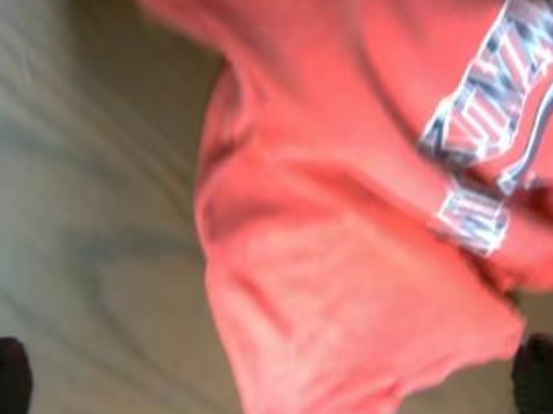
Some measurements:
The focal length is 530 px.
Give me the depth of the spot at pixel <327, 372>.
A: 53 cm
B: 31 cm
B
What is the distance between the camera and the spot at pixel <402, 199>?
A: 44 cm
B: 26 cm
B
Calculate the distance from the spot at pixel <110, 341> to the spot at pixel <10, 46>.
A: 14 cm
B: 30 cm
A
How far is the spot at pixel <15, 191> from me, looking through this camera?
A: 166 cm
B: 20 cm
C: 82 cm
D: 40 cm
B
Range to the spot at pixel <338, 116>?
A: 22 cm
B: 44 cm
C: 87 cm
A
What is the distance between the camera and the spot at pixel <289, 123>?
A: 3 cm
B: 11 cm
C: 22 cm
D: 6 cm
C
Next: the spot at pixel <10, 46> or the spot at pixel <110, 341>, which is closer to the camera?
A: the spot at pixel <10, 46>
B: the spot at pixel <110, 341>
A
